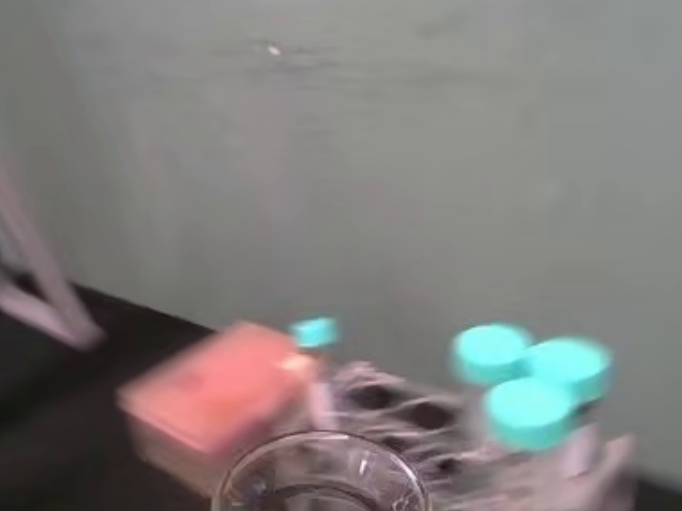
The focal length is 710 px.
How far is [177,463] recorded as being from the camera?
1.448 feet

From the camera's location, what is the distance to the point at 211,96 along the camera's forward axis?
0.667m

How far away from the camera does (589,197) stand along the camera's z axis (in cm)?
53.2

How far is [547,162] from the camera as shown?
1.763 feet

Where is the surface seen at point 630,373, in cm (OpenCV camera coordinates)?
(21.8, 9.0, 56.3)

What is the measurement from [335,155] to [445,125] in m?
0.105

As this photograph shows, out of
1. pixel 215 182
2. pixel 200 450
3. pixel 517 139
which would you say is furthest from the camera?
pixel 215 182

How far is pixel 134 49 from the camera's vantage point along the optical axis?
693 mm

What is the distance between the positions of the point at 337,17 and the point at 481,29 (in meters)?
0.118

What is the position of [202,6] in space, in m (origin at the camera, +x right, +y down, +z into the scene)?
(-0.126, -0.225, 0.633)

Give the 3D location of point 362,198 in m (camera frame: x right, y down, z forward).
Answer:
(0.017, -0.049, 0.627)

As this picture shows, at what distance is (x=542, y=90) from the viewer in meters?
0.520

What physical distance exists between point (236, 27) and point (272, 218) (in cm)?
17.9

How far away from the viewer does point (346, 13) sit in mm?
570

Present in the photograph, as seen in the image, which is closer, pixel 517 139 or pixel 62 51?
pixel 517 139

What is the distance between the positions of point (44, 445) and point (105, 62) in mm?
427

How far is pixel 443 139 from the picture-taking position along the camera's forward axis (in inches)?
22.43

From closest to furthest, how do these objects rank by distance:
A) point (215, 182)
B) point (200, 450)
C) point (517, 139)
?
point (200, 450) < point (517, 139) < point (215, 182)

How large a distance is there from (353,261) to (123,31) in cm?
32.7

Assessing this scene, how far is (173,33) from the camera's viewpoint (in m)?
0.660

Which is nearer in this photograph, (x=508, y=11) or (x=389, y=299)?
(x=508, y=11)

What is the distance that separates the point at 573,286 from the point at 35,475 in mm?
409

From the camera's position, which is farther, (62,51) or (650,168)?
(62,51)
